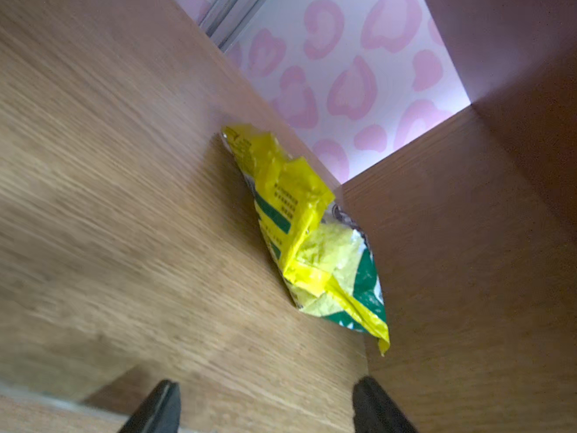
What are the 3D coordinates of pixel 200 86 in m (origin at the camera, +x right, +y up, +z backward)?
(-0.065, 0.087, -0.212)

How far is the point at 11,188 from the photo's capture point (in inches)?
3.61

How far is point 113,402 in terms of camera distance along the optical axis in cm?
8.9

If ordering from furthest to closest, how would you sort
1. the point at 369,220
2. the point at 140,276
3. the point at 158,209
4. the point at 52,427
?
the point at 369,220, the point at 52,427, the point at 158,209, the point at 140,276

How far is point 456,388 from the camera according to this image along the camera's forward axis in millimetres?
185

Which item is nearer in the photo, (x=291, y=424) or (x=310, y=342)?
(x=291, y=424)

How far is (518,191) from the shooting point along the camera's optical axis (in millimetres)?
222

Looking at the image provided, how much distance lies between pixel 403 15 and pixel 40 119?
0.356 m

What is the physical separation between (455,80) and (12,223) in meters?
0.381

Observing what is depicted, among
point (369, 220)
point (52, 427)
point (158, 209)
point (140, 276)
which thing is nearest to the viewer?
point (140, 276)

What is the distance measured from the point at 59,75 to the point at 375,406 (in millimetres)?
171

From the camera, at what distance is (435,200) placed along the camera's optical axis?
0.263 meters

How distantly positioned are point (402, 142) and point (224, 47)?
266 millimetres

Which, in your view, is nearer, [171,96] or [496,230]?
[171,96]

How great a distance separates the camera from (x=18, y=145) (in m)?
0.099

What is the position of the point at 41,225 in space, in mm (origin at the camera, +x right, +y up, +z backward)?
(-86, -3, -94)

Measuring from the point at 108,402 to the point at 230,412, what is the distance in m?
0.052

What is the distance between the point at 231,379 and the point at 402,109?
330 mm

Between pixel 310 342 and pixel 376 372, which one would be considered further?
pixel 376 372

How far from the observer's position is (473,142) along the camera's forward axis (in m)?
0.267

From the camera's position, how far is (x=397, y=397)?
20.2 centimetres

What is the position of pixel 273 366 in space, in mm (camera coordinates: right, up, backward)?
(-9, -73, -151)

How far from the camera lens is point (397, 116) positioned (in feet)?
1.178
